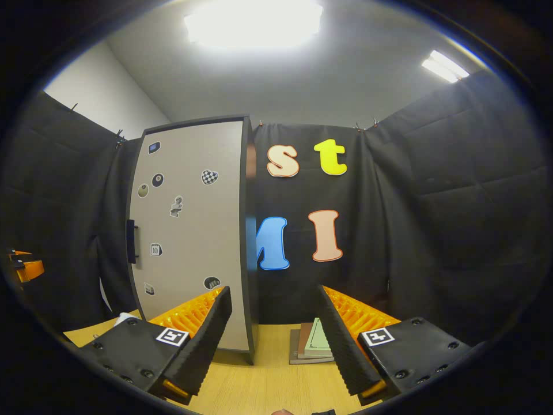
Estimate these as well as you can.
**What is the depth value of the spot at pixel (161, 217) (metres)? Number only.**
0.352

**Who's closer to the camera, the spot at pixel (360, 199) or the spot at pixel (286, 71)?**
spot at pixel (360, 199)

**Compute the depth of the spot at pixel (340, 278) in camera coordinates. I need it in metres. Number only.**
0.847

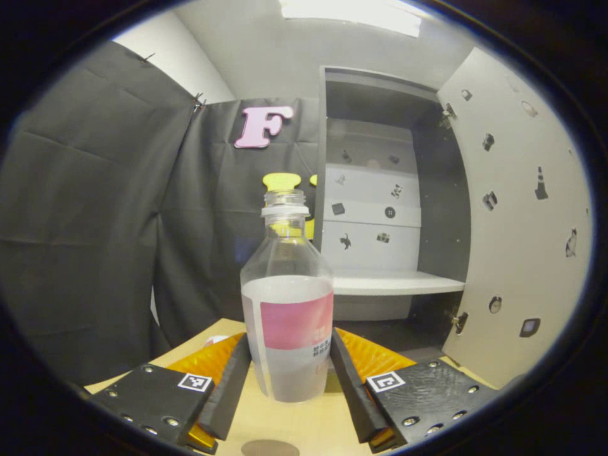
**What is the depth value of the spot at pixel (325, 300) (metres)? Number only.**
0.111

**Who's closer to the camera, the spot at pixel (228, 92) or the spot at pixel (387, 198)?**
spot at pixel (387, 198)

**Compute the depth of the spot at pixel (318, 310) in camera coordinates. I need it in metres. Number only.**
0.106

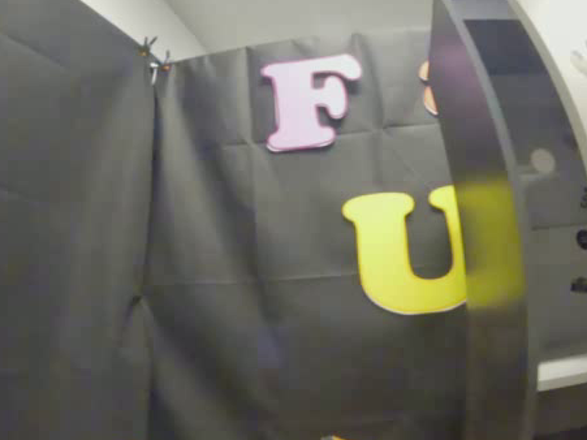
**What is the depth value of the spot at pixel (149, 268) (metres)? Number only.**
1.076

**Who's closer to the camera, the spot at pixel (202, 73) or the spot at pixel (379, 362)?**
spot at pixel (379, 362)

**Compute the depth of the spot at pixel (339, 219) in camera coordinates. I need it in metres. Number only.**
1.057

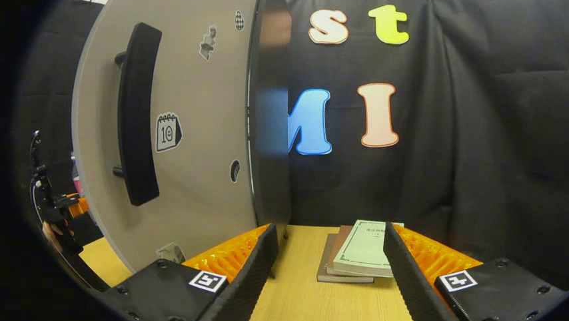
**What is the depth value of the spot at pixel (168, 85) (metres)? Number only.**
0.196

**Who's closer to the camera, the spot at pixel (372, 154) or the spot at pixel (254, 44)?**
spot at pixel (254, 44)

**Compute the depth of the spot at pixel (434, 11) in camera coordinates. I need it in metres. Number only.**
0.574

